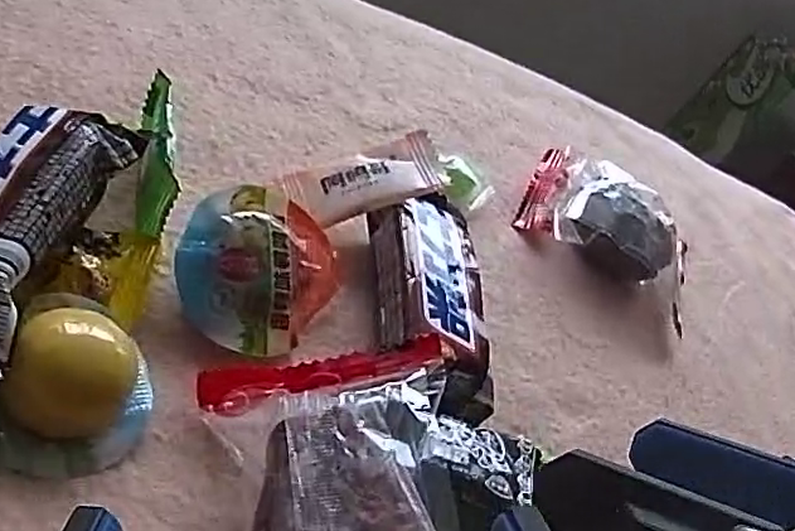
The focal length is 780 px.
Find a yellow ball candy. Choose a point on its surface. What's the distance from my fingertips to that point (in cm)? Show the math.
Where the fingertips would meet: pixel (305, 524), depth ≈ 13.1 cm
Yellow ball candy: pixel (72, 367), depth ≈ 14.7 cm
Forward = object depth − fingertip depth = 14.7 − 13.1 = 1.6 cm
Right of the fingertips ≈ -4.6 cm
Down from the fingertips ≈ -2.6 cm
Straight-line distance = √(forward² + right² + down²) = √(1.6² + (-4.6)² + (-2.6)²) = 5.5 cm
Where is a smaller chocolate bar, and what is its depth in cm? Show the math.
Position in the image: (422, 254)
Edges: (377, 316), (481, 306)
Size in pixels = √((481 − 377)² + (316 − 306)²) = 104 px
Physical size ≈ 2.9 cm
Distance = focal length × physical size ÷ size in pixels = 780 × 2.9 ÷ 104 = 21.8 cm
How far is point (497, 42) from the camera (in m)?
0.84
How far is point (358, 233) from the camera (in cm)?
23.4
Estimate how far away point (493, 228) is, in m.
0.27
